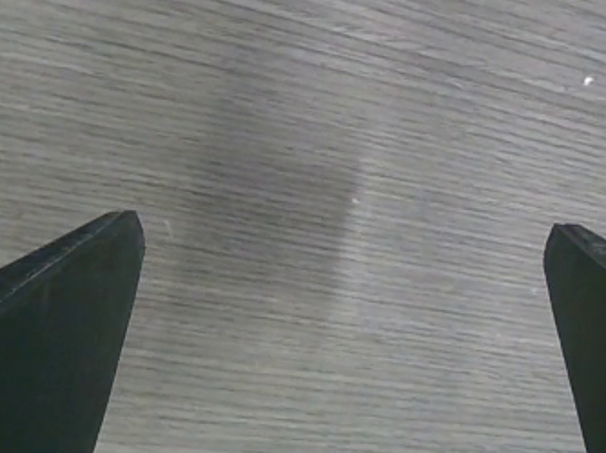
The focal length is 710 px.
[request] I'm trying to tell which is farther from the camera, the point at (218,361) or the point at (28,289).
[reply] The point at (218,361)
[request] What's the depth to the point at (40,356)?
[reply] 10.9 centimeters
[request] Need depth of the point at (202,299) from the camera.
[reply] 20.9 centimeters
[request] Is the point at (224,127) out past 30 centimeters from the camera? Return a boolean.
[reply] False
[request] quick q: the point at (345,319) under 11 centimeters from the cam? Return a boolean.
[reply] False
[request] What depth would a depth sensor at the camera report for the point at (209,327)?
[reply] 21.0 centimeters
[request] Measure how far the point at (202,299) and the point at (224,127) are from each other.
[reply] 5.0 centimeters
